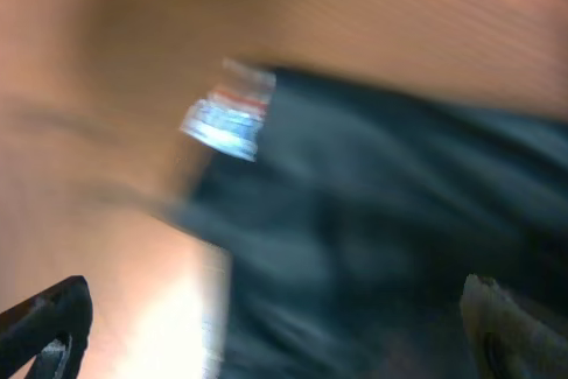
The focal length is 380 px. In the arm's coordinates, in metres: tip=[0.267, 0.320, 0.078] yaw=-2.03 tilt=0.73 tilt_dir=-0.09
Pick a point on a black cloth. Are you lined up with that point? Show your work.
Black cloth: at (405, 192)
Going straight down, the gripper lands at: (330, 287)
Error right in the picture: about 0.035 m
Error up in the picture: about 0.042 m
Picture right, in the arm's axes = (cos(yaw), sin(yaw)) = (cos(-2.03), sin(-2.03)) = (-0.443, -0.896)
Picture up, in the arm's axes = (-sin(yaw), cos(yaw)) = (0.896, -0.443)
Move = error right * picture right + error up * picture up = 0.035 * (-0.443, -0.896) + 0.042 * (0.896, -0.443) = (0.022, -0.050) m
New position = tip + move = (0.267, 0.320) + (0.022, -0.050) = (0.289, 0.270) m
Distance to move = sqrt(0.022^2 + (-0.050)^2) = 0.055 m
Lined up (within 0.02 m)? 0.055 >= 0.02, so no
